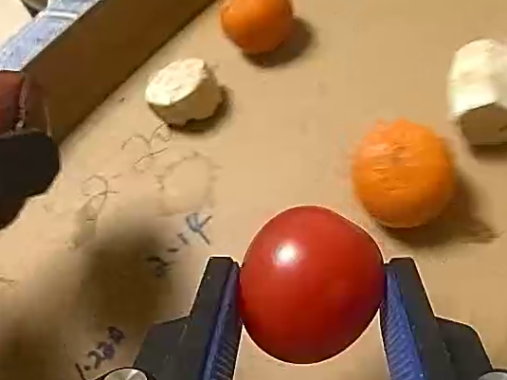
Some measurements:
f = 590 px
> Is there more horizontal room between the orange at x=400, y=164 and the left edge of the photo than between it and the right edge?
yes
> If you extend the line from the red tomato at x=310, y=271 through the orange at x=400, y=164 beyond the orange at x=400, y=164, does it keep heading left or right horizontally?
right
